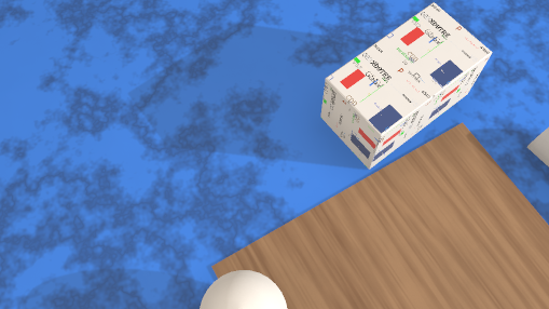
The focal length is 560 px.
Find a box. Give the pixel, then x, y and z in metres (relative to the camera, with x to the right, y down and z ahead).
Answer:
(401, 83), at (0.101, -0.057, 0.449)

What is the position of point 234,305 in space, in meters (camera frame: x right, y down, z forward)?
(-0.027, 0.102, 0.391)

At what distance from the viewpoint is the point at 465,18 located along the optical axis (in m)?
0.558

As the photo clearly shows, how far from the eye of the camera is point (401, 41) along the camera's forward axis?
0.464 metres

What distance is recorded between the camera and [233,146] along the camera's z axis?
509 millimetres

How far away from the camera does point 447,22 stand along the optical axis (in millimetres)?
471

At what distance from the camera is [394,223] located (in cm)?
47.8

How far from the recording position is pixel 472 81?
49.7 centimetres

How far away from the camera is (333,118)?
49.2 cm

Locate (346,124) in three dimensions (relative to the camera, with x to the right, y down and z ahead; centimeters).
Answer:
(6.1, -2.6, 47.7)

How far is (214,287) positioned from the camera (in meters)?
0.409
